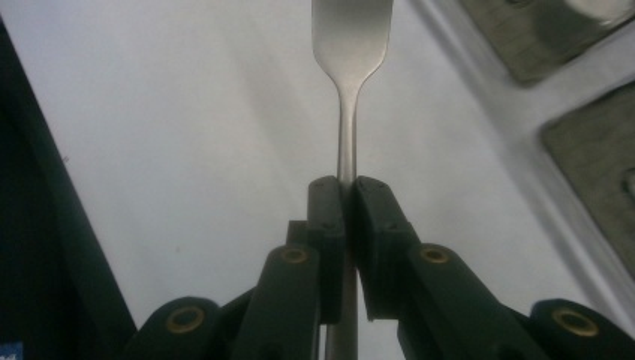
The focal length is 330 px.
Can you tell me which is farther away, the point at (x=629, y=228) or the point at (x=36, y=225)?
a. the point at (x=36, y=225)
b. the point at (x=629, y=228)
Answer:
a
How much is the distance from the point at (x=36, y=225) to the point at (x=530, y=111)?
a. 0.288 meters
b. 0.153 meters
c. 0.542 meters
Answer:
a
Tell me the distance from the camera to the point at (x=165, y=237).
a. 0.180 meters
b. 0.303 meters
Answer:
a
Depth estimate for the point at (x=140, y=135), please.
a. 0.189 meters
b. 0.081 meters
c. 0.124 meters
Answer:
a
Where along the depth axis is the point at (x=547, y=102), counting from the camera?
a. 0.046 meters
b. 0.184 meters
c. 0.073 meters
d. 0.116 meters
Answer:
b
